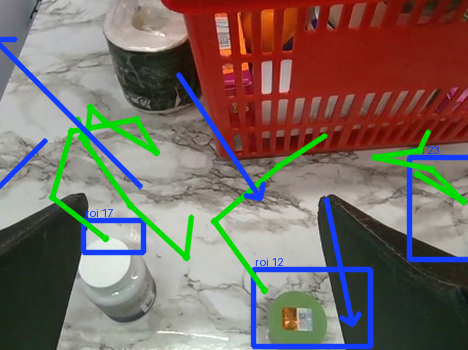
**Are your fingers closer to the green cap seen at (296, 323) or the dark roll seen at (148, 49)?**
The green cap

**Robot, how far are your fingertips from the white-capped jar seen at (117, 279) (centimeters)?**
Approximately 17.4 centimeters

